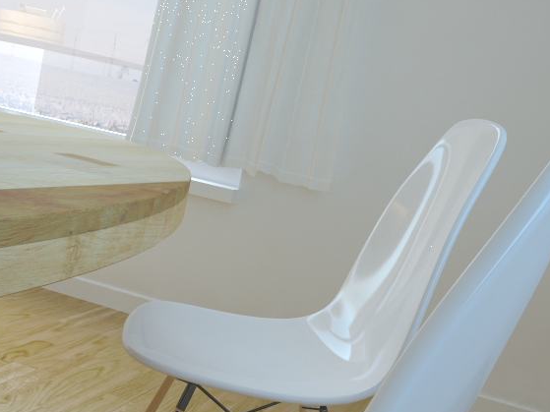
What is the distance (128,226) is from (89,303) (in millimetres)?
2393

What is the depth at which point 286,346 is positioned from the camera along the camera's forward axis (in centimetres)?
151

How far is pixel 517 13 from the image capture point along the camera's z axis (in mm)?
2756

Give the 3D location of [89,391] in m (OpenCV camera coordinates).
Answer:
(-0.51, 0.51, 2.36)

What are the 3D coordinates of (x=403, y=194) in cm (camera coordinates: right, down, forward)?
(23, -2, 153)

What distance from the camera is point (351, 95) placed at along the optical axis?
2931 millimetres

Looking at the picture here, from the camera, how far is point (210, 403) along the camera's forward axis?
2461mm

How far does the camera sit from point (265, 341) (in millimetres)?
1512

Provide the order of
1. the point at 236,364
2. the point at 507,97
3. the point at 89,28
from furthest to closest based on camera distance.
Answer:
the point at 89,28 > the point at 507,97 > the point at 236,364

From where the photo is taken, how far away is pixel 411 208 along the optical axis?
1499 mm

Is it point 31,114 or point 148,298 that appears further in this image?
point 31,114

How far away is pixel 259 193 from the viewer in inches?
120

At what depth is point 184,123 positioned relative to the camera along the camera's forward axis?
2.99 metres

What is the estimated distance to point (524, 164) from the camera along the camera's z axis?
9.08 ft

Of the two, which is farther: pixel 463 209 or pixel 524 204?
pixel 463 209

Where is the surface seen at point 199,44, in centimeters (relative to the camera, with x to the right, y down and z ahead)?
(-26, -55, 297)

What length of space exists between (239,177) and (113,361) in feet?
2.75

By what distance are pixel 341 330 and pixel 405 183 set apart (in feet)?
0.93

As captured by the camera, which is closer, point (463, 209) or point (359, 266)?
point (463, 209)

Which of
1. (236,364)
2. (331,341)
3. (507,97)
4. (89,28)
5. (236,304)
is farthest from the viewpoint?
(89,28)

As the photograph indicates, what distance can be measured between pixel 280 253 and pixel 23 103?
4.06ft

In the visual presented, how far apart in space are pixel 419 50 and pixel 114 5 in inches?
47.0

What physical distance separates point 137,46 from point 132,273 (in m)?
0.85
